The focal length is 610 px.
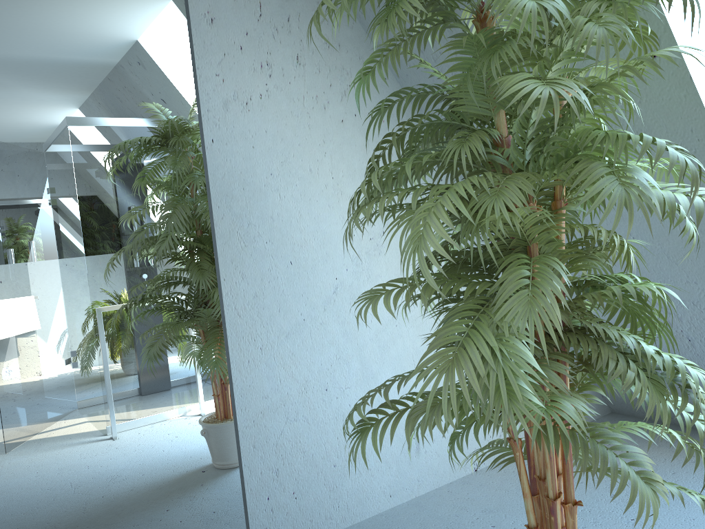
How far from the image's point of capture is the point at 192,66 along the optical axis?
213 centimetres

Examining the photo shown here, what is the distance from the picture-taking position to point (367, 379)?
251 centimetres

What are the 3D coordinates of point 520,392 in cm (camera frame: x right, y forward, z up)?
(31, 113, -24)

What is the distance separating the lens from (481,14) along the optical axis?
1436mm

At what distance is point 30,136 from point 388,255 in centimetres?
139

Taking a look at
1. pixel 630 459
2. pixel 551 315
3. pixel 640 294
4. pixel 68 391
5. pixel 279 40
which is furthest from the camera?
pixel 630 459

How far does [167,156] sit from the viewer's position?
2.08m

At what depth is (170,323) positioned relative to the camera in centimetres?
207

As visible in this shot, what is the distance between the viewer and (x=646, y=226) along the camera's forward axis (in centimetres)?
235

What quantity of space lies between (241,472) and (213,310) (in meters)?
0.59

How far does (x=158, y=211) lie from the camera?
2.05m

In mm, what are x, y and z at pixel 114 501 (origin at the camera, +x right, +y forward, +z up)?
(-763, 1959, -761)

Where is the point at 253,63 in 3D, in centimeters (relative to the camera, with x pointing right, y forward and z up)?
(-36, 225, 74)

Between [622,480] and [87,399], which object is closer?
[622,480]

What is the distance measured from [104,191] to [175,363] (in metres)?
0.61

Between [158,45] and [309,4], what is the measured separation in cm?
65

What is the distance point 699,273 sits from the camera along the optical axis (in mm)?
2357

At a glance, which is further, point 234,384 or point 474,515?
point 474,515

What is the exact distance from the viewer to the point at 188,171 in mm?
2117

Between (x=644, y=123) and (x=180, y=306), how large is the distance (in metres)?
1.68

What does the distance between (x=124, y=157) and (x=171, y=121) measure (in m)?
0.21

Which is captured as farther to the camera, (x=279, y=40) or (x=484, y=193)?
(x=279, y=40)

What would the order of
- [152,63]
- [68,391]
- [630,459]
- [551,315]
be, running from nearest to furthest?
[551,315] → [68,391] → [152,63] → [630,459]
